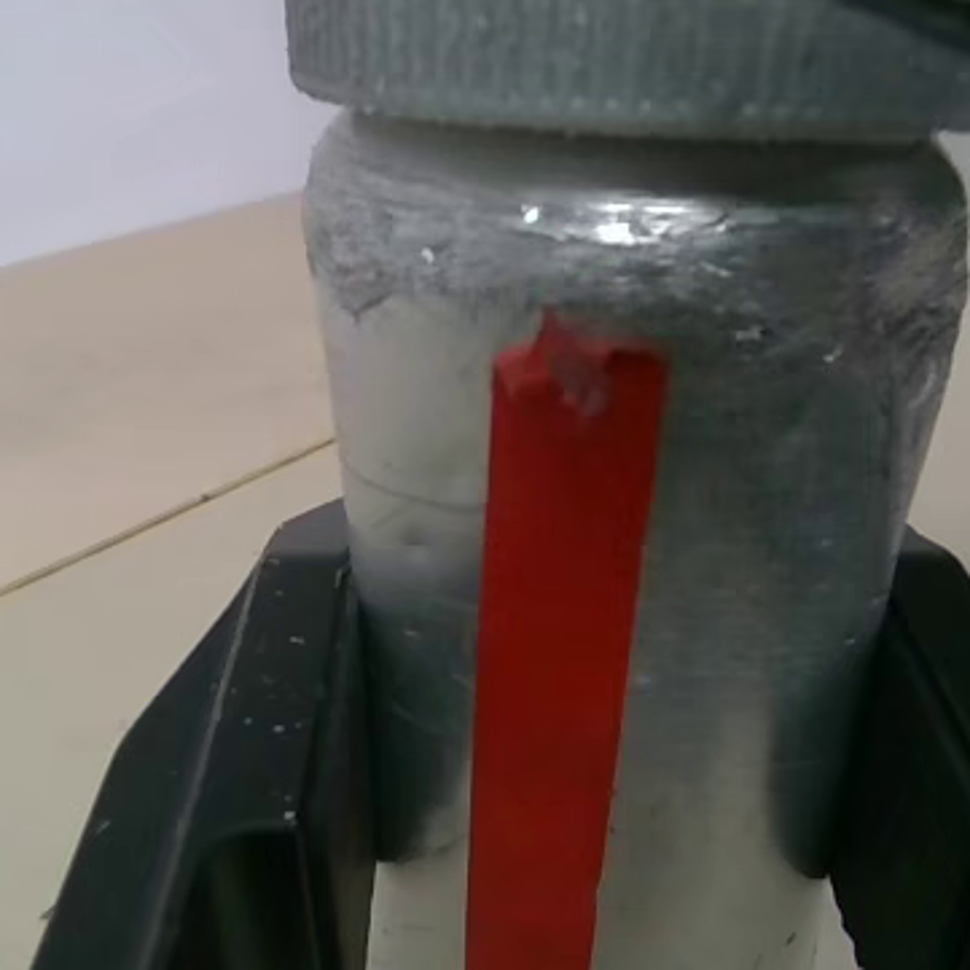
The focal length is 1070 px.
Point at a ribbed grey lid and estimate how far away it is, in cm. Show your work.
Pixel: (570, 30)
Opposite edges: (289, 25), (926, 42)
Span in pixels = √((926 − 289)² + (42 − 25)²) = 637 px
Real span ≈ 3.5 cm
Depth = focal length × real span / span in pixels = 1070 × 3.5 / 637 = 5.9 cm
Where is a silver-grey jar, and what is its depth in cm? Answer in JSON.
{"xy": [643, 138], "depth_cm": 5.7}
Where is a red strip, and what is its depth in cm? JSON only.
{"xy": [517, 901], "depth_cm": 7.0}
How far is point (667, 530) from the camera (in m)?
0.061
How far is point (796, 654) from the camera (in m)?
0.067
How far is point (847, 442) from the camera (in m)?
0.062
